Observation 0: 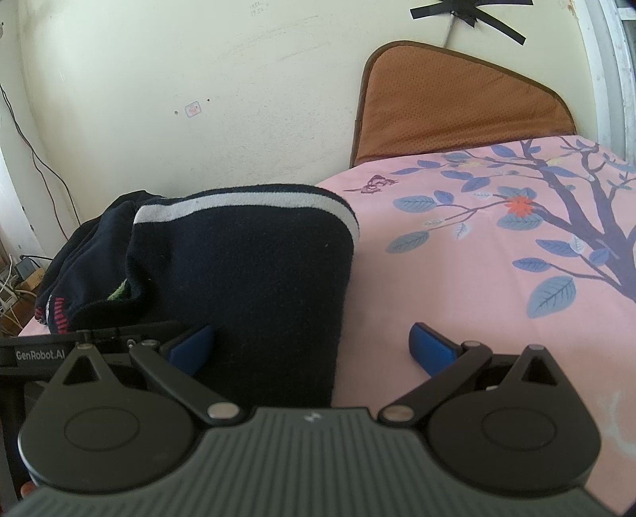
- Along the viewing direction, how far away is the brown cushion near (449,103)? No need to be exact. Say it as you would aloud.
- thirty-seven centimetres
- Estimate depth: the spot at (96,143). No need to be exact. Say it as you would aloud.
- fifty-three centimetres
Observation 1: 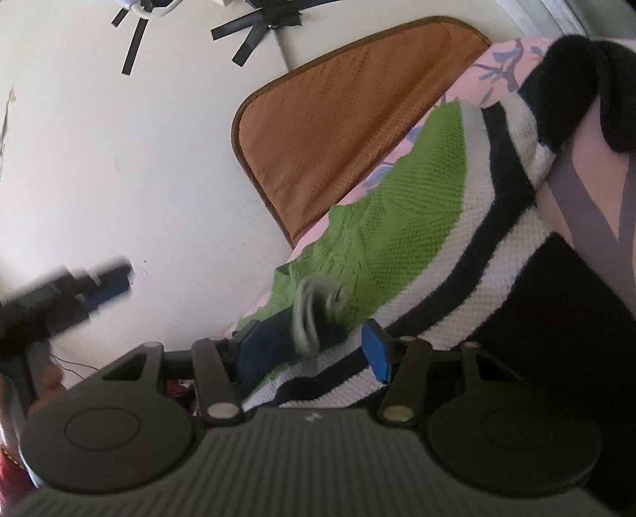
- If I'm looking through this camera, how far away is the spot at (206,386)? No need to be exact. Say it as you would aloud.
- seven centimetres
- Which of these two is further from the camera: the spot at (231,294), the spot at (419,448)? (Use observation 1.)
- the spot at (231,294)
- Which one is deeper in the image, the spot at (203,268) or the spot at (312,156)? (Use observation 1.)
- the spot at (203,268)
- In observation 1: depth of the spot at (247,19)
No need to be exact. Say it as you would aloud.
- twenty-six centimetres
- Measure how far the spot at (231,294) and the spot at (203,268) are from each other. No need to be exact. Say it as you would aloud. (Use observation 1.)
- seven centimetres
